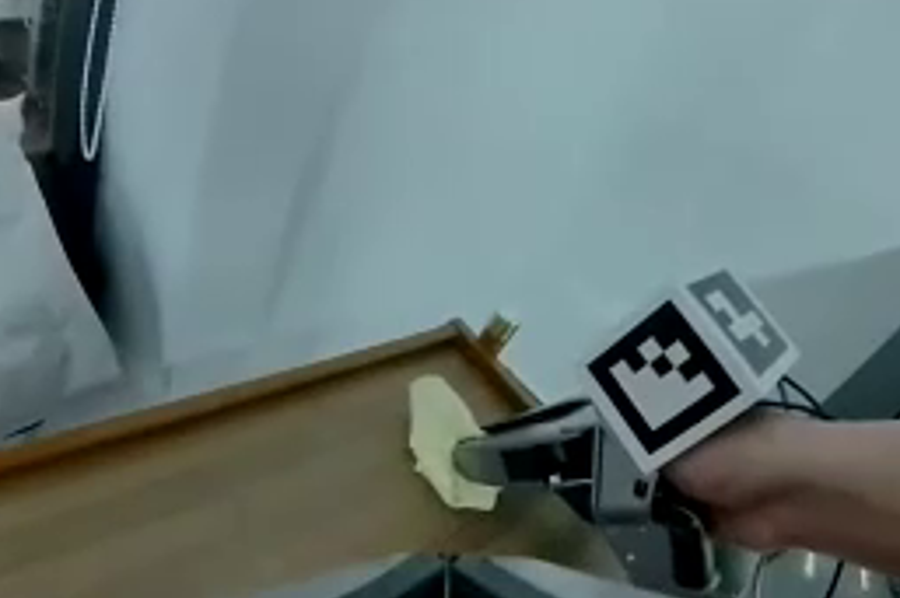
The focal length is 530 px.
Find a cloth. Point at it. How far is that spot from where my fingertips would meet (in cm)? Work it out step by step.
Where the fingertips would meet: pixel (471, 549), depth ≈ 11.0 cm
Cloth: pixel (446, 442), depth ≈ 34.5 cm
Forward = object depth - fingertip depth = 34.5 - 11.0 = 23.5 cm
Right of the fingertips ≈ 0.0 cm
Down from the fingertips ≈ 3.7 cm
Straight-line distance = √(forward² + right² + down²) = √(23.5² + 0.0² + 3.7²) = 23.8 cm
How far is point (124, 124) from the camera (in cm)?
45.8
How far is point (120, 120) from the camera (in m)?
0.46
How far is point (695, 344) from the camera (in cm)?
21.6
